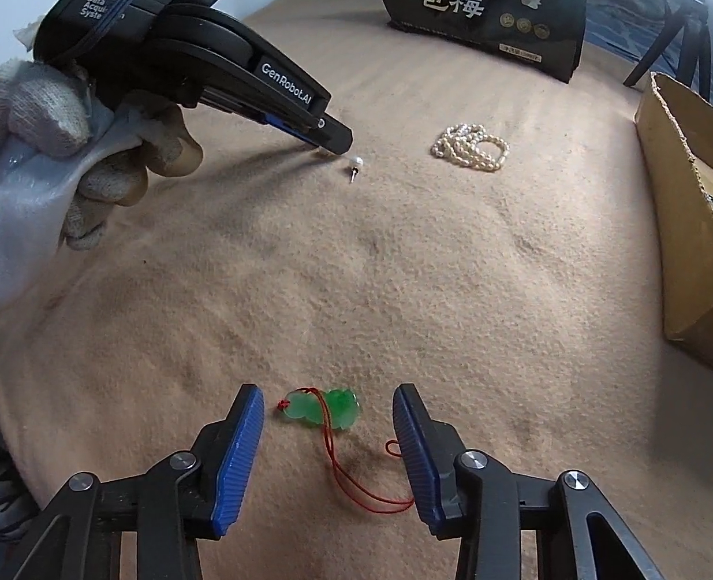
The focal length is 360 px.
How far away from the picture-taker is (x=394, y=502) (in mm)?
120

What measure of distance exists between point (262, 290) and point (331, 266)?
1.45 inches

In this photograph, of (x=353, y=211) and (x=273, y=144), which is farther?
(x=273, y=144)

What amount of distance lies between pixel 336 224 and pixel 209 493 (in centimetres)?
15.1

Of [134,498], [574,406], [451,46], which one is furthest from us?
[451,46]

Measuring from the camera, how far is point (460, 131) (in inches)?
8.59

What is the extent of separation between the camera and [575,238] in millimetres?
172

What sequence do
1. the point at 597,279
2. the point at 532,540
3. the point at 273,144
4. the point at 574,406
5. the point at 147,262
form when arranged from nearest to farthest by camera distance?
the point at 532,540 < the point at 574,406 < the point at 597,279 < the point at 147,262 < the point at 273,144

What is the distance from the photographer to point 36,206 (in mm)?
90

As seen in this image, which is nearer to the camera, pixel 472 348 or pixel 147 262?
pixel 472 348

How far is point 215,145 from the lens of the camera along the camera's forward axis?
0.242m

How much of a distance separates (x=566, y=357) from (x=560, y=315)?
21 mm

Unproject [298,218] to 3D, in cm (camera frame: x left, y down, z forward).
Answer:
(3.2, -4.0, 19.5)

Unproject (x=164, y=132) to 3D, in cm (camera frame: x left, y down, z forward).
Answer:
(8.0, -6.8, 12.4)

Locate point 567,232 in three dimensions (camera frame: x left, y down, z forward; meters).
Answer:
(-0.120, -0.033, 0.175)

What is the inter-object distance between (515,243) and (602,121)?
197 mm

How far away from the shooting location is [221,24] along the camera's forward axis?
0.087 m

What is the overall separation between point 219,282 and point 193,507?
0.137 meters

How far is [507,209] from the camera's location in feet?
0.608

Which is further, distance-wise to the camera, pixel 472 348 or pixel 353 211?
pixel 353 211

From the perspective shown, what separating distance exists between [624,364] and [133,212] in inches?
12.54

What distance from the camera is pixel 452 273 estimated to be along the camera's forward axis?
16.7 cm

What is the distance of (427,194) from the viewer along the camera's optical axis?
0.195 metres
